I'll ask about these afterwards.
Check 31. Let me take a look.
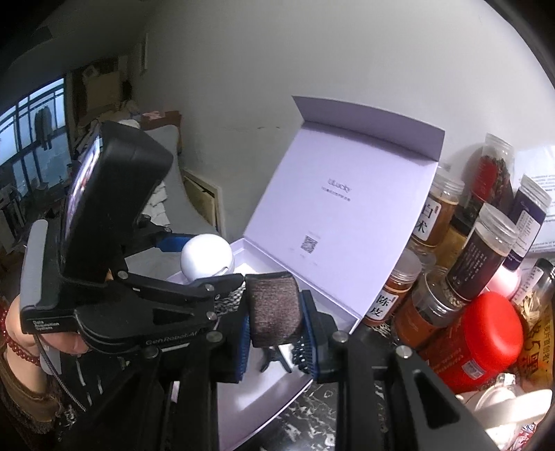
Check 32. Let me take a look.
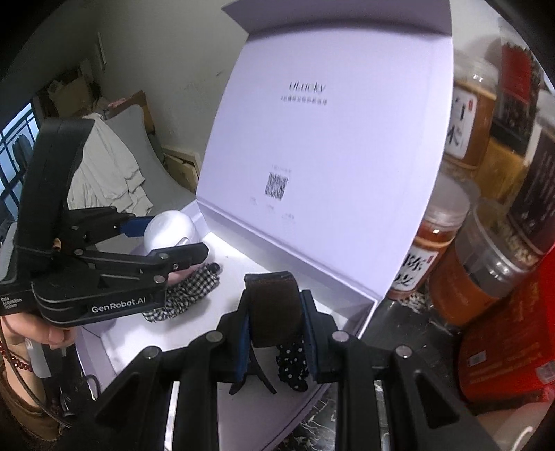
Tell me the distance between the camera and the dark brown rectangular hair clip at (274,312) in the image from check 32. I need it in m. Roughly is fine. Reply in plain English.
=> 0.10 m.
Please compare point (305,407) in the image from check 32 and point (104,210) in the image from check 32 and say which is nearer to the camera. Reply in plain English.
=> Point (305,407) in the image from check 32 is closest.
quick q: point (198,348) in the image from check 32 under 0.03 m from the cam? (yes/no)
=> no
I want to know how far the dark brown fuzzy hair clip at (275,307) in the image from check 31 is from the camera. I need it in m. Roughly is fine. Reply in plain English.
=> Its depth is about 0.10 m.
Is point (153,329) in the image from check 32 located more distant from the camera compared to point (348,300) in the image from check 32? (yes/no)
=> yes
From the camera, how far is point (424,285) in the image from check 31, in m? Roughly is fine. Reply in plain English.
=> Looks like 0.22 m.
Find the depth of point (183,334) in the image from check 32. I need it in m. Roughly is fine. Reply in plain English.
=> That's 0.19 m.
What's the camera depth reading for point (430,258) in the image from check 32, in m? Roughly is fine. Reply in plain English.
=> The camera is 0.13 m from point (430,258) in the image from check 32.
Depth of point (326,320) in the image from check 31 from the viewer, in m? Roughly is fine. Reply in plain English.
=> It's roughly 0.09 m from the lens.
